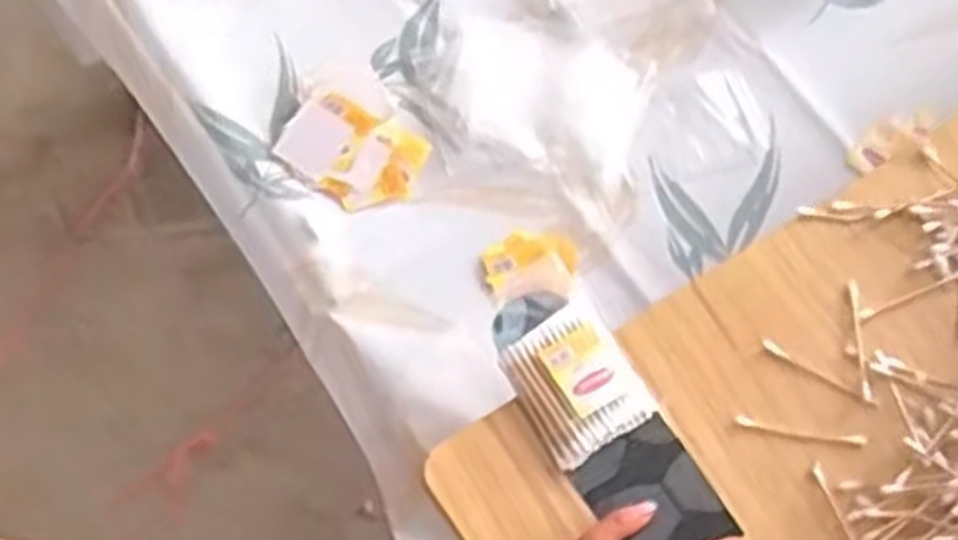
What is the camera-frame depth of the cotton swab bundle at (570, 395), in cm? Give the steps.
Opposite edges: (535, 324), (613, 442)
Actual span parallel to the image plane: about 7.6 cm
Span in pixels = sqrt((613 - 535)^2 + (442 - 324)^2) = 141 px
Focal length: about 1100 px
Distance = focal length * actual span / span in pixels = 1100 * 7.6 / 141 = 59.3 cm
